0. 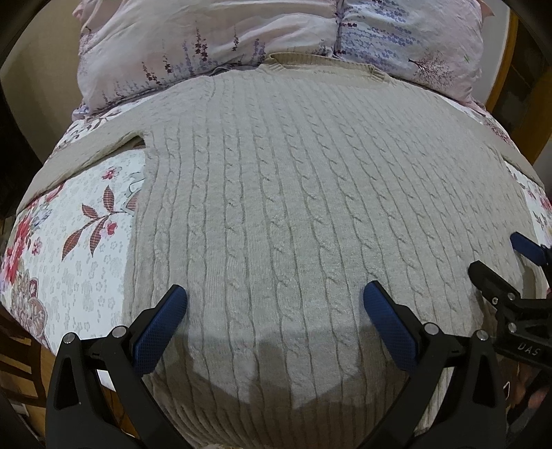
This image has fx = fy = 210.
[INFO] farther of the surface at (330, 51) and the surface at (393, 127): The surface at (330, 51)
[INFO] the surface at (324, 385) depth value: 8.5 centimetres
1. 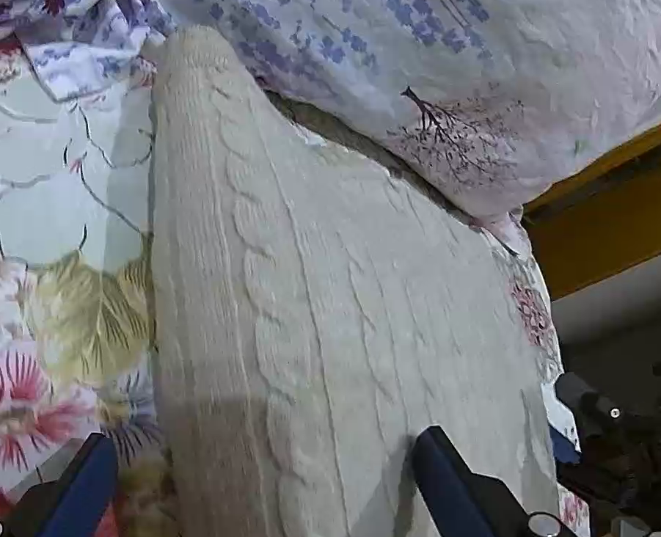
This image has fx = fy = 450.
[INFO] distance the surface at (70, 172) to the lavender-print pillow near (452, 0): 19.8 centimetres
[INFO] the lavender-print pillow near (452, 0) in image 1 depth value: 20.1 centimetres
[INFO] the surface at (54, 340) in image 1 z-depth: 10.7 centimetres
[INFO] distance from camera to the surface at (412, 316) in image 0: 7.1 centimetres
